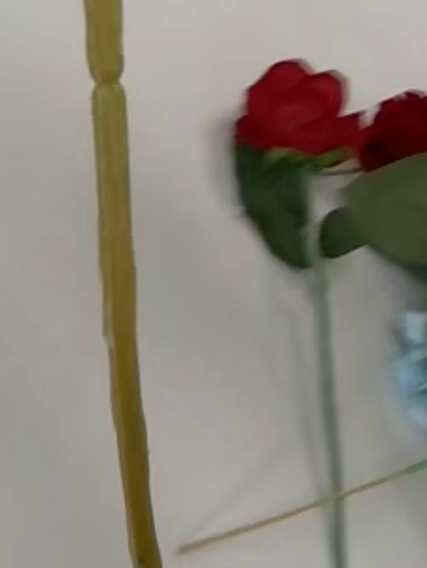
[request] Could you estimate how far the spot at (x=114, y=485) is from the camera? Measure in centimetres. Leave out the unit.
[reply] 37.7
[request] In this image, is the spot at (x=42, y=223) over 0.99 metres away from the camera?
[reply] No
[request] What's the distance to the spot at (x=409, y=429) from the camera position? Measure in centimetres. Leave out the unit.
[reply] 50.1
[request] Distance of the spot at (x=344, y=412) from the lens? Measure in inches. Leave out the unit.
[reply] 18.8
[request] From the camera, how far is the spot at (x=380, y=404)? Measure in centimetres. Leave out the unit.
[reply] 49.4
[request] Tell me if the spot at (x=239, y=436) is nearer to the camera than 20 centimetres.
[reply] No
